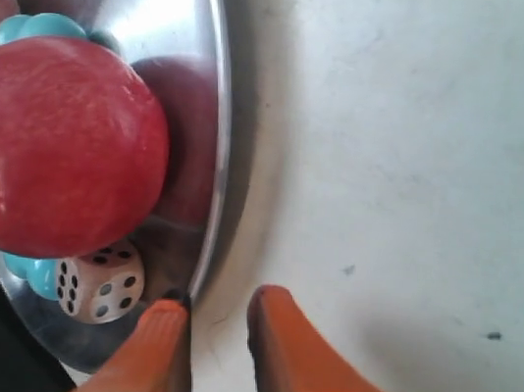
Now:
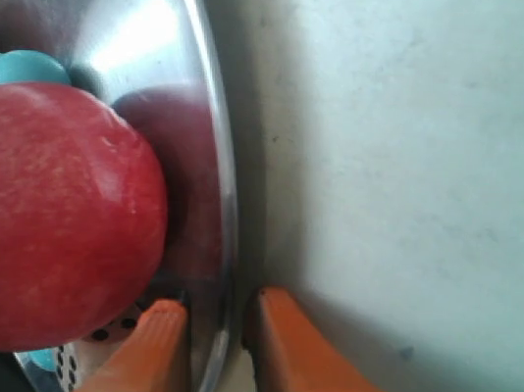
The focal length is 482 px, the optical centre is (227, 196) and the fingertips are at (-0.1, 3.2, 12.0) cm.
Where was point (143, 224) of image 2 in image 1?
[150, 161]
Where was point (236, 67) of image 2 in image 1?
[241, 44]
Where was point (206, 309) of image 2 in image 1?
[189, 251]
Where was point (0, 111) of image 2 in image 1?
[47, 54]
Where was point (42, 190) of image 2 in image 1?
[78, 119]
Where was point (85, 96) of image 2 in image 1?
[111, 54]
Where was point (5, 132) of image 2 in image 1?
[51, 71]
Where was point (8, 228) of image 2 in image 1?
[49, 145]
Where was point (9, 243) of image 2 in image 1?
[48, 157]
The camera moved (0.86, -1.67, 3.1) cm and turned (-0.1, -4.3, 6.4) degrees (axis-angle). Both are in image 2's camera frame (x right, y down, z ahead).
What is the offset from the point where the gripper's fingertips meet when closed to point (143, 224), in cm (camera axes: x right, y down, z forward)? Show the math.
Same point in image 1: (150, 161)
Lens distortion: small
Without the rotation = (150, 161) rotated by (0.1, 4.3, -6.4) degrees = (183, 167)
Disparity in y = 167 - 224 = -57 px
Pixels from centre = 167 - 196 = -29 px
Depth = (focal length * move down - pixels from centre * move ahead) / disparity = (482 * (-1.67) - (-29) * 3.1) / (-57) = (-804.94 - (-89.9)) / (-57) = -715.04 / (-57) = 12.5 cm
Right of the camera = (x - centre x) * depth / focal length = (143 - 227) * 12.5 / 482 = -2.2 cm
Down from the camera = (y - centre y) * depth / focal length = (224 - 196) * 12.5 / 482 = 0.7 cm
Offset = (right, down, depth) - fingertips = (-2.2, 0.7, 12.5) - (-0.1, 3.2, 12.0) = (-2.1, -2.5, 0.5) cm
If I closed now, would that point be between the fingertips? no
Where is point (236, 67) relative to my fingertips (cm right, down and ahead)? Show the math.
Same point in image 1: (241, 44)
Lens distortion: small
Without the rotation = (241, 44) rotated by (0.1, 4.3, -6.4) degrees = (260, 40)
Disparity in y = 40 - 67 = -27 px
Pixels from centre = 40 - 196 = -156 px
Depth = (focal length * move down - pixels from centre * move ahead) / disparity = (482 * (-1.67) - (-156) * 3.1) / (-27) = (-804.94 - (-483.6)) / (-27) = -321.34 / (-27) = 11.9 cm
Right of the camera = (x - centre x) * depth / focal length = (236 - 227) * 11.9 / 482 = 0.2 cm
Down from the camera = (y - centre y) * depth / focal length = (67 - 196) * 11.9 / 482 = -3.2 cm
Offset = (right, down, depth) - fingertips = (0.2, -3.2, 11.9) - (-0.1, 3.2, 12.0) = (0.3, -6.4, -0.1) cm
If I closed now, would that point be between the fingertips? no
